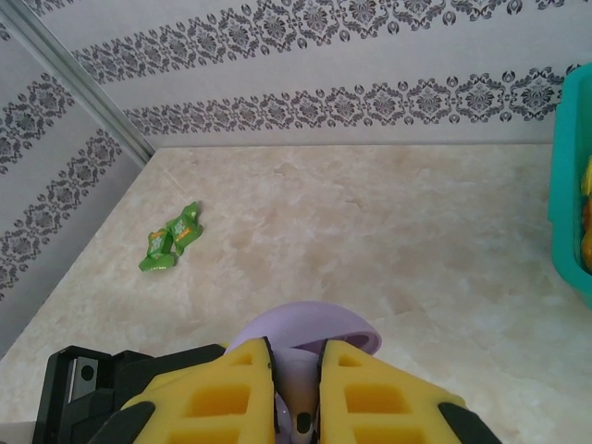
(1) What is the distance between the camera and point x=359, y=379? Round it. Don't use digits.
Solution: seven centimetres
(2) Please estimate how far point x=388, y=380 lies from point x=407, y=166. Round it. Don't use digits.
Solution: forty-eight centimetres
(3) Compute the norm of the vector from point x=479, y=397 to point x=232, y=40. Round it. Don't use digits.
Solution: fifty-two centimetres
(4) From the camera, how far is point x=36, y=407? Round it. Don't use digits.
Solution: fifty-one centimetres
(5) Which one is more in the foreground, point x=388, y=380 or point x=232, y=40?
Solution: point x=388, y=380
